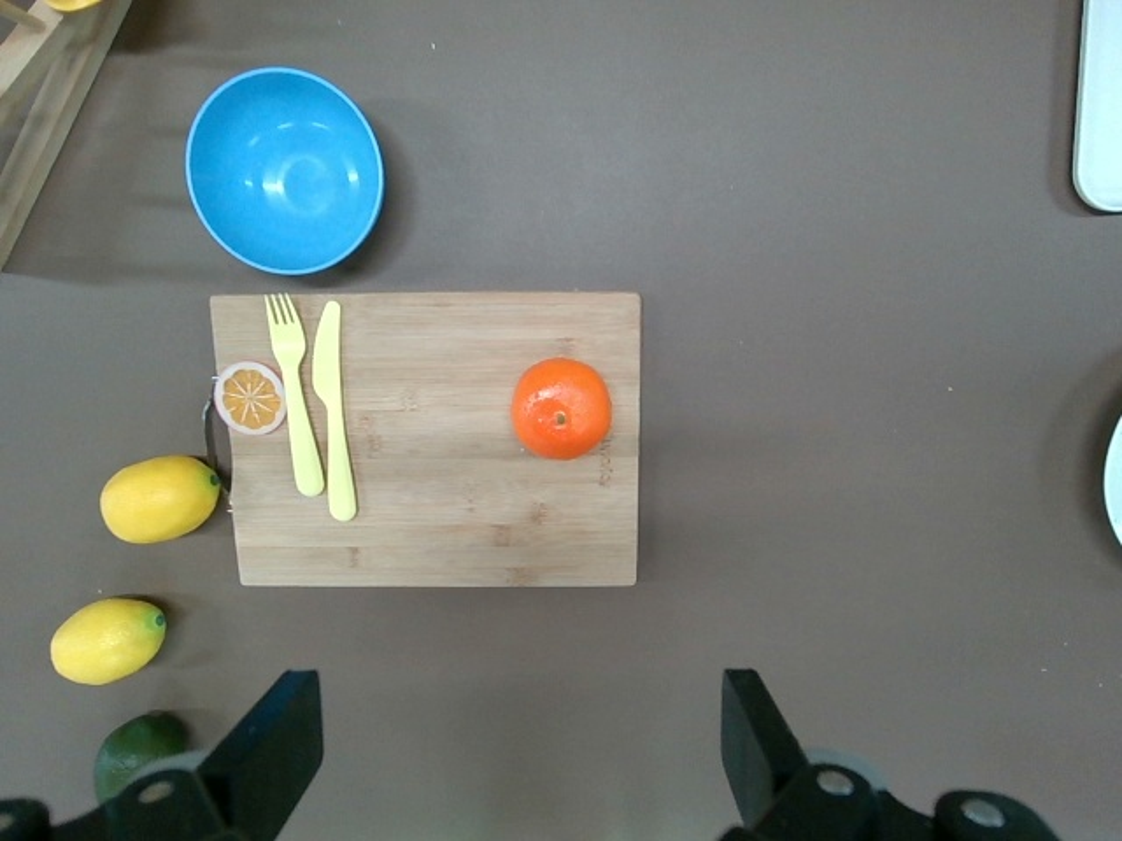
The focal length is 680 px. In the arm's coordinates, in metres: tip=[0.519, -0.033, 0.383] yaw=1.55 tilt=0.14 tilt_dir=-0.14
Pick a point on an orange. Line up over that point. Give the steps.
Orange: at (563, 402)
Where the gripper would land: (558, 414)
Error right in the image ~ 0.003 m
Error up in the image ~ 0.008 m
Image right, in the arm's axes = (cos(yaw), sin(yaw)) = (cos(1.55), sin(1.55)) = (0.021, 1.000)
Image up, in the arm's axes = (-sin(yaw), cos(yaw)) = (-1.000, 0.021)
Move = error right * image right + error up * image up = 0.003 * (0.021, 1.000) + 0.008 * (-1.000, 0.021) = (-0.008, 0.003) m
New position = tip + move = (0.519, -0.033) + (-0.008, 0.003) = (0.511, -0.030) m
Length of the move = sqrt((-0.008)**2 + 0.003**2) = 0.009 m
Lined up before moving (within 0.02 m)? 0.009 < 0.02, so yes
